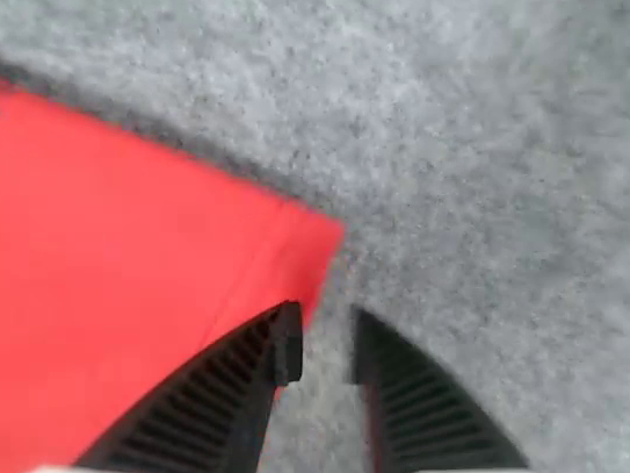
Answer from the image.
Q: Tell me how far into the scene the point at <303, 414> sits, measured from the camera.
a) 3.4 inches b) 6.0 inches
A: b) 6.0 inches
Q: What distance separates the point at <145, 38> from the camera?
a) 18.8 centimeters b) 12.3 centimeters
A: b) 12.3 centimeters
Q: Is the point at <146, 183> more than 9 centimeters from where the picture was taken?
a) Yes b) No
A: a) Yes
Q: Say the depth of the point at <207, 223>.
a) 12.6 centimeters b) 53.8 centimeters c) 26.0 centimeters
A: a) 12.6 centimeters
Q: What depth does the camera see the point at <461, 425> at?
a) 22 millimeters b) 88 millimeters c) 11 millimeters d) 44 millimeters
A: b) 88 millimeters
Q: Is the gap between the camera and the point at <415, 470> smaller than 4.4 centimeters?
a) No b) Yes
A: a) No
